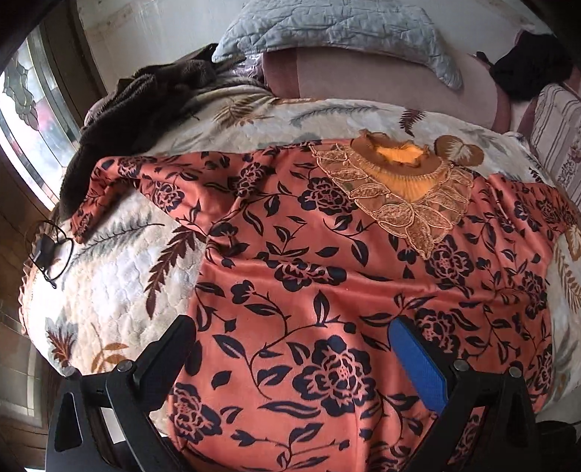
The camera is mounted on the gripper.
Which object has the greater depth, the point at (359,146) or the point at (174,298)?
the point at (359,146)
For this image, determine the depth of the point at (224,369). [inches]
5.9 inches
Could you estimate how far the leaf-patterned blanket at (117,277) is from the camera, in inches?
8.4 inches
